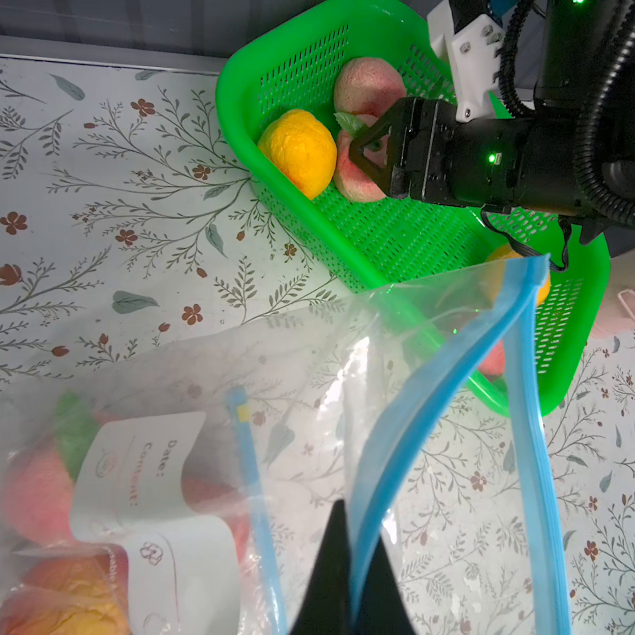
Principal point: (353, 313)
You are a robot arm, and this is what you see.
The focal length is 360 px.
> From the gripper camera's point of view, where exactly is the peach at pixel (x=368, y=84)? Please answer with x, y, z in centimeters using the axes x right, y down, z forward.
(1.2, -20.7, 34.0)
